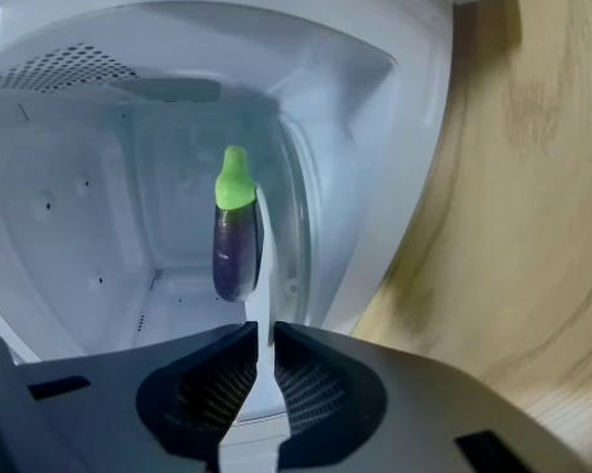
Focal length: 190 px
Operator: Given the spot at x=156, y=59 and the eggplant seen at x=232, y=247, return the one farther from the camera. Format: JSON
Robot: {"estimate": "eggplant seen at x=232, y=247"}
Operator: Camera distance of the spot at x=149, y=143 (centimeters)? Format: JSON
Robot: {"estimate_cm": 19.3}
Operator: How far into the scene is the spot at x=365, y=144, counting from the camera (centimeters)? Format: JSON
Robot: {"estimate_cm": 7.0}
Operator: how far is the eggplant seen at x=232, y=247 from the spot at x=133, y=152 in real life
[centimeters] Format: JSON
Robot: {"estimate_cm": 22.8}
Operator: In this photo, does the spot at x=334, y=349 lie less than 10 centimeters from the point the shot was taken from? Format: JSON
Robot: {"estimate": true}
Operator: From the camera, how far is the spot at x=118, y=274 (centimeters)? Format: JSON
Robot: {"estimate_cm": 19.7}
